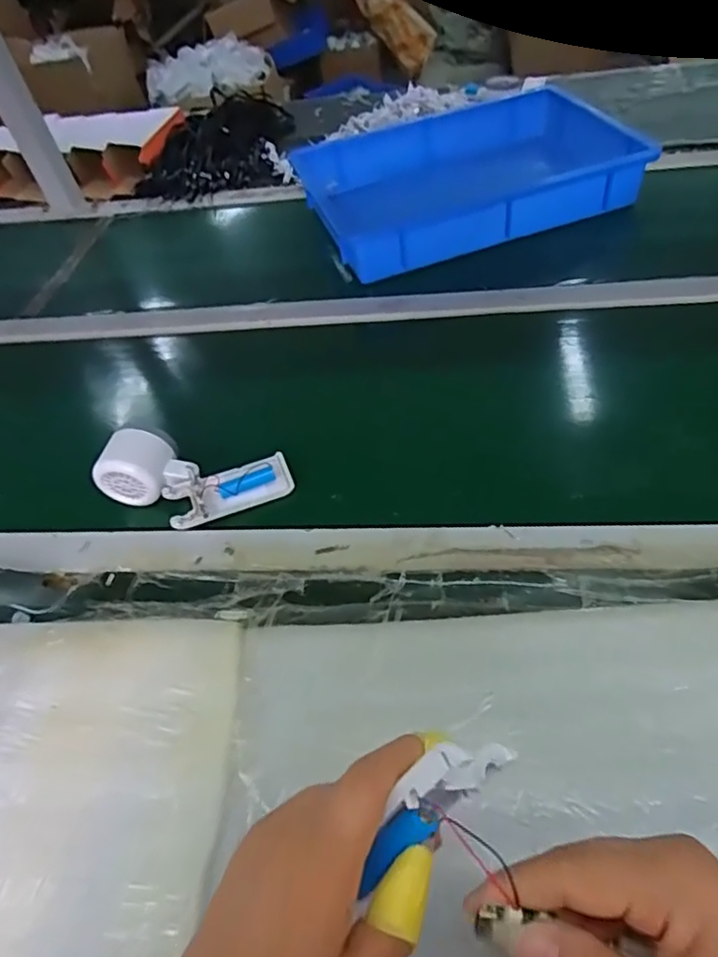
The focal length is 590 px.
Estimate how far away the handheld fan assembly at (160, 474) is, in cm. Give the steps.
Endpoints: (93, 464), (287, 495)
Physical size ≈ 17.1 cm
Apparent size = √((287 − 93)² + (495 − 464)²) = 196 px
Distance from the camera = focal length × physical size / apparent size = 590 × 17.1 / 196 = 51.5 cm
